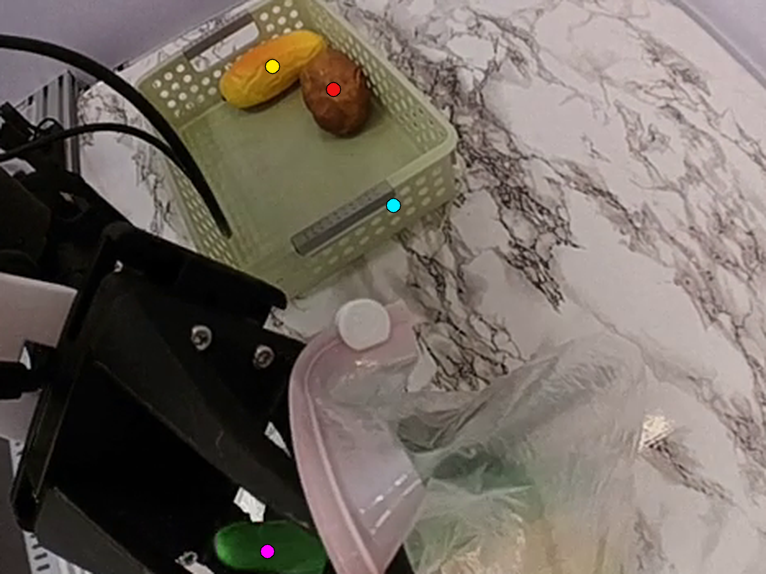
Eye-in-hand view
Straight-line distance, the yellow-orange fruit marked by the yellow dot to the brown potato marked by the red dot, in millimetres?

about 90 mm

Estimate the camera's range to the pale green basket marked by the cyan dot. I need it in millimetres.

about 426 mm

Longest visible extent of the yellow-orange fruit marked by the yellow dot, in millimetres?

about 120 mm

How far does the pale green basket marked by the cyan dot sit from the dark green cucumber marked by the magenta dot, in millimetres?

about 322 mm

